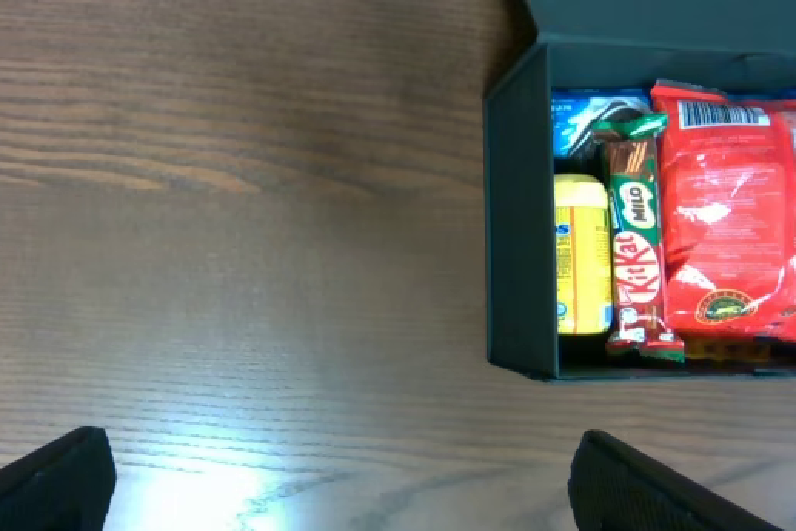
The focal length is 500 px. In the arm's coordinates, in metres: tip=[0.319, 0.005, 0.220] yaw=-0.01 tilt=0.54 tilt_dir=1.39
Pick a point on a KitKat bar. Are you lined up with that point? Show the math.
KitKat bar: at (644, 336)
Spot straight below the gripper: (298, 357)
Gap right in the image: about 0.192 m
Gap up in the image: about 0.018 m
Image right, in the arm's axes = (cos(yaw), sin(yaw)) = (cos(-0.01), sin(-0.01)) = (1.000, -0.010)
Image up, in the arm's axes = (-sin(yaw), cos(yaw)) = (0.010, 1.000)
Move = gap right * image right + gap up * image up = 0.192 * (1.000, -0.010) + 0.018 * (0.010, 1.000) = (0.192, 0.016) m
Target = tip + move = (0.319, 0.005) + (0.192, 0.016) = (0.511, 0.021) m
Distance to move = sqrt(0.192^2 + 0.016^2) = 0.193 m
Lined up (within 0.02 m)? 0.193 >= 0.02, so no
